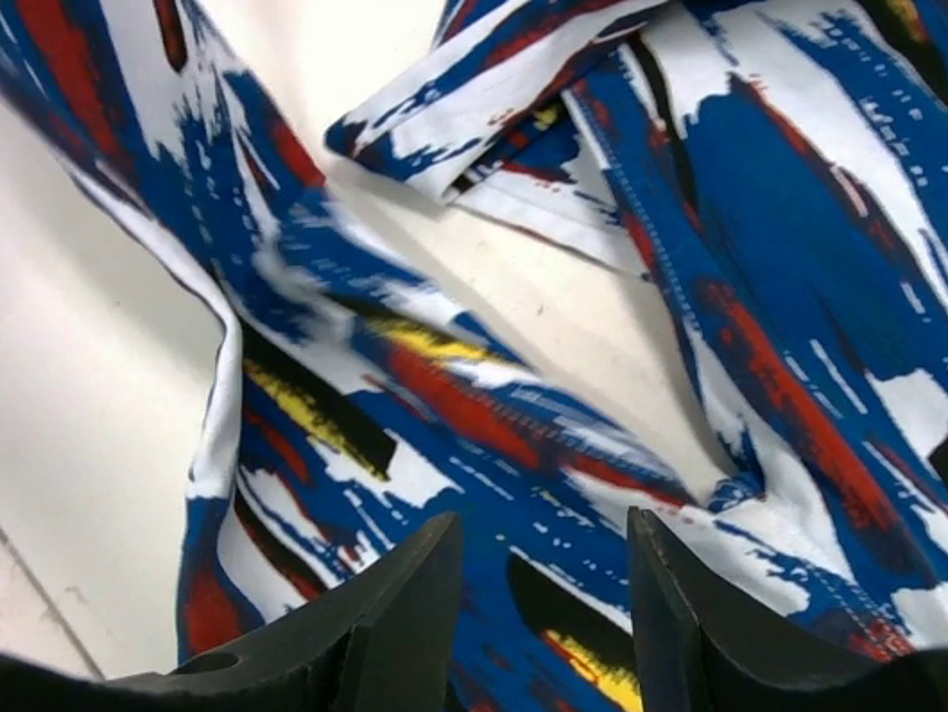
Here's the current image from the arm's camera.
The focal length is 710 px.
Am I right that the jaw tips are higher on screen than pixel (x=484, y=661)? Yes.
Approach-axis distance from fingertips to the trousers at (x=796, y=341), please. About 0.129 metres.
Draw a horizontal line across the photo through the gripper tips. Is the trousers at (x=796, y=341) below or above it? The trousers at (x=796, y=341) appears above the gripper tips in the photo.
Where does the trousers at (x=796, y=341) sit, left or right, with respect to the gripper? I'd say right.
